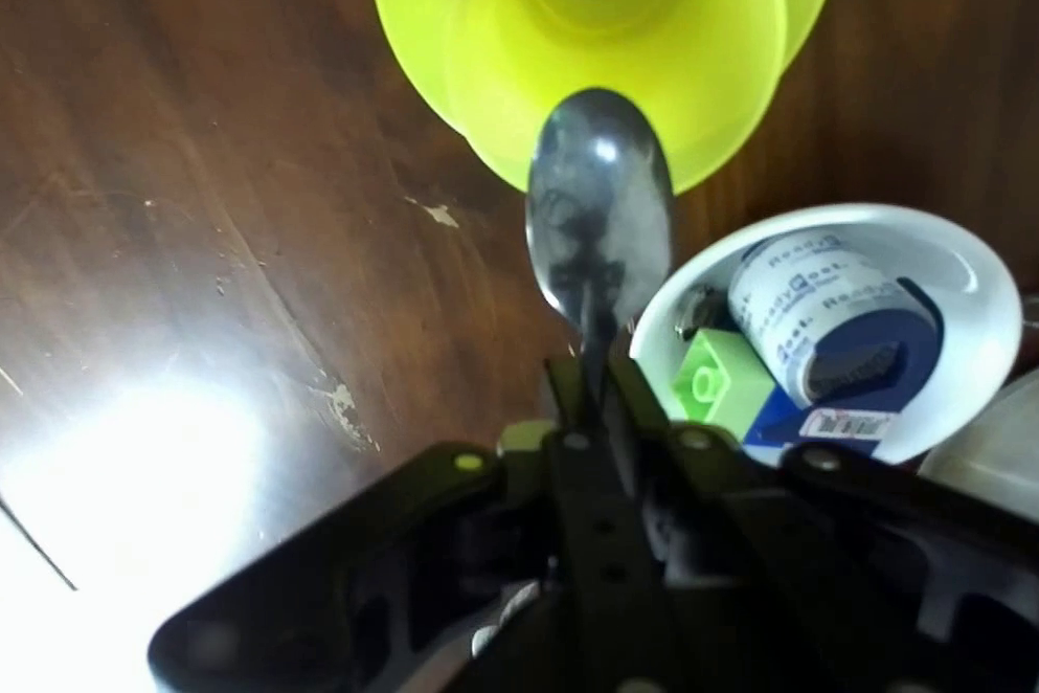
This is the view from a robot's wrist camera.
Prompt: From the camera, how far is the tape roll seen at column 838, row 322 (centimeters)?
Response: 24.3 cm or so.

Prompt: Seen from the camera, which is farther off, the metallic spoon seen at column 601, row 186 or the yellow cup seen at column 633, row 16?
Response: The yellow cup is deeper.

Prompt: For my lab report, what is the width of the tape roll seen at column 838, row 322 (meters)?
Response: About 0.052 m.

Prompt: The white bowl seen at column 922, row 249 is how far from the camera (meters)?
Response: About 0.270 m from the camera.

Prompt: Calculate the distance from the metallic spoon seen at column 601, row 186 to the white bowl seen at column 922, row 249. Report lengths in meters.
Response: Roughly 0.179 m.

